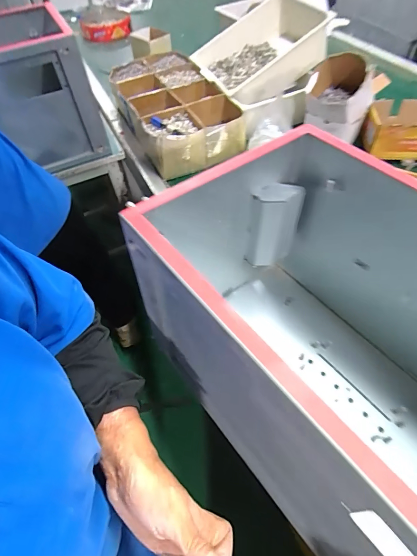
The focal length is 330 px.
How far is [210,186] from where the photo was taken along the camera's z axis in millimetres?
514

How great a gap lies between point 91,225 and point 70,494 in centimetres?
146.5

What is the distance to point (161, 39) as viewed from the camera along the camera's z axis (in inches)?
43.78

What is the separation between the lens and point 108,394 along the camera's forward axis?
0.314 m

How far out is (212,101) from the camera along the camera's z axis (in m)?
0.900

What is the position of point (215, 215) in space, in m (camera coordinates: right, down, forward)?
(0.012, -0.105, 0.552)

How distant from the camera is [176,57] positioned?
3.447 feet

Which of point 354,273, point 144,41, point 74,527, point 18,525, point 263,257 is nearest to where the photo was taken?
point 18,525

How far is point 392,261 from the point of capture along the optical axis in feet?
1.608

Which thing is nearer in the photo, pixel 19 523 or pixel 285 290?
pixel 19 523

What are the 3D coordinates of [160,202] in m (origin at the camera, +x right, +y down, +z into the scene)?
(-0.053, -0.086, 0.372)

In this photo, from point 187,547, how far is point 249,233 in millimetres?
419

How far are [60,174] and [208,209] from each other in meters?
0.613

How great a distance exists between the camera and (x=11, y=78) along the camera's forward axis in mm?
758

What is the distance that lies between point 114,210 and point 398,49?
1354mm

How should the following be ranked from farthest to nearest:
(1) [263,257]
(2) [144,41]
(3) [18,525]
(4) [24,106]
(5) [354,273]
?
(2) [144,41] > (4) [24,106] > (1) [263,257] > (5) [354,273] > (3) [18,525]

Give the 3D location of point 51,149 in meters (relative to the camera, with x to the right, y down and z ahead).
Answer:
(-0.430, -0.353, 0.900)

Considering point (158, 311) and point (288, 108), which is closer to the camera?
point (158, 311)

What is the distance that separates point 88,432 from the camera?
278 mm

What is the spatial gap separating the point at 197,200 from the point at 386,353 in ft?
1.351

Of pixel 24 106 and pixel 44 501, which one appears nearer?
pixel 44 501

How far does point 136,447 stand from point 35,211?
60.8 cm

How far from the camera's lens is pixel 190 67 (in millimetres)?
1014
